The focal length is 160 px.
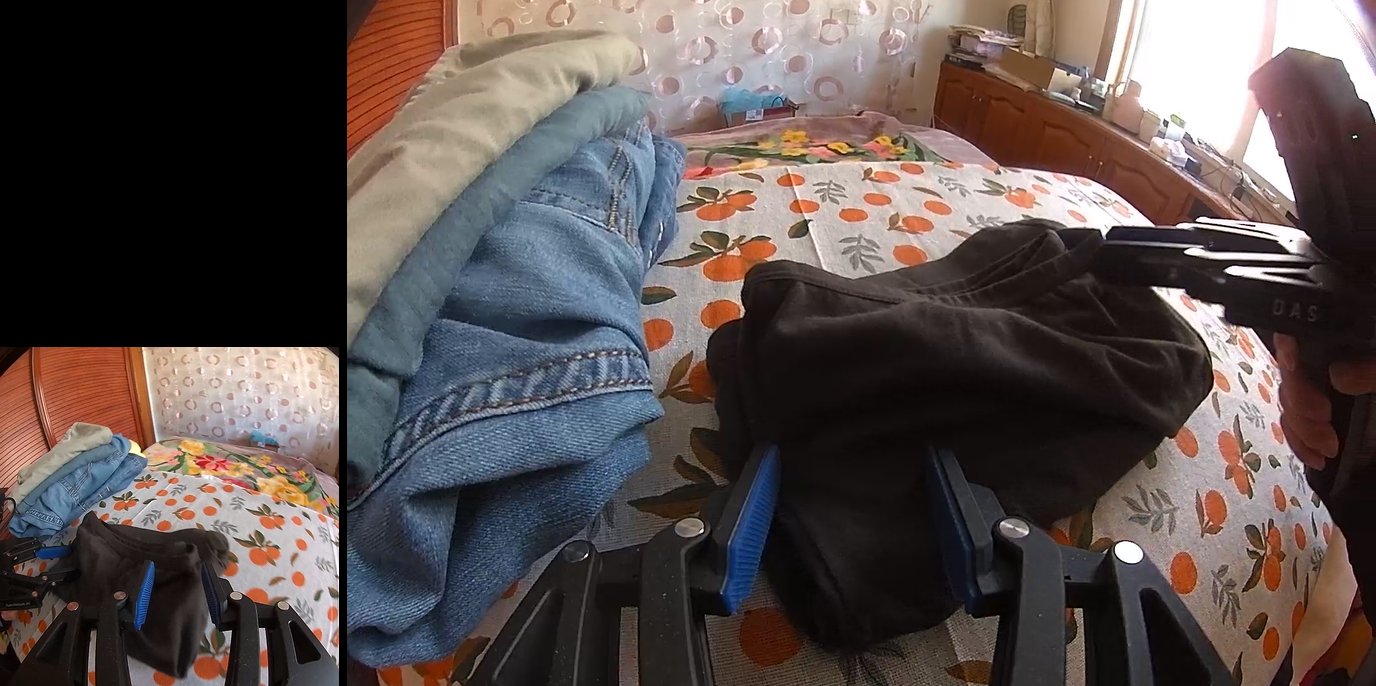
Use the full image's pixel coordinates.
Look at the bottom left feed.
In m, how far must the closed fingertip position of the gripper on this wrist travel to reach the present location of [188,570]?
0.013

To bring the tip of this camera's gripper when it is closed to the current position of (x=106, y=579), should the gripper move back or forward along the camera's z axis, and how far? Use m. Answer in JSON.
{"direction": "forward", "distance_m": 0.029}

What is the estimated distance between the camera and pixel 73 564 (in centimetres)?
18.2

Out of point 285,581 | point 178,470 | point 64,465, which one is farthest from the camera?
point 178,470

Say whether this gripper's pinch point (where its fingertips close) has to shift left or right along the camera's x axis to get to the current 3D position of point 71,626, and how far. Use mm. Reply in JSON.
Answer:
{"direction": "left", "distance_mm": 53}

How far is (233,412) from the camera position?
4.717ft

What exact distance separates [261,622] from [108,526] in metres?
0.212

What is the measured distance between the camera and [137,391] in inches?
37.21

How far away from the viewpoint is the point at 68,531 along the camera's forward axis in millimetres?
259

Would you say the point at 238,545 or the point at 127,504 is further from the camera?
the point at 127,504

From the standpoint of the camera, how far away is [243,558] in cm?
17.5

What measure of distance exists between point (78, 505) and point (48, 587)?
0.158 metres

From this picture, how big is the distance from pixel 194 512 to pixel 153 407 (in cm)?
218.8

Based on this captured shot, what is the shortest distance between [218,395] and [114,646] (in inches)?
79.80

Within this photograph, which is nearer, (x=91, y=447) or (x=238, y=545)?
(x=238, y=545)

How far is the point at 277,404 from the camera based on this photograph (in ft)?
3.625

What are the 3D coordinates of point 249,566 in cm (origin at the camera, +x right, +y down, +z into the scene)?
(9.3, 5.7, 16.6)

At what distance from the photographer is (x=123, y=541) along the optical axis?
0.187m

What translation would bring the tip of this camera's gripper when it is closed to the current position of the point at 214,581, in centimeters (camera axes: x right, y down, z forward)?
(1.9, -0.5, -4.0)

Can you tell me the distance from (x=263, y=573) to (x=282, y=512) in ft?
0.401

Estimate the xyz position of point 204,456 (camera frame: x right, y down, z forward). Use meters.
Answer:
(0.227, -0.403, 1.006)

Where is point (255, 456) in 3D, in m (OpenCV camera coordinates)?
(0.582, -0.419, 0.944)

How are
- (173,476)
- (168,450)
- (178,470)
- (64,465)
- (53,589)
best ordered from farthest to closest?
(168,450) > (178,470) > (173,476) > (64,465) > (53,589)

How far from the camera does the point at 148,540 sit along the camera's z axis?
0.198m

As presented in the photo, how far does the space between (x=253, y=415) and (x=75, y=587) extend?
1.995 m

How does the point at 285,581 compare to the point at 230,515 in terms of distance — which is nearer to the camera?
the point at 285,581

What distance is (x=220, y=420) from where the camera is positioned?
1.587 meters
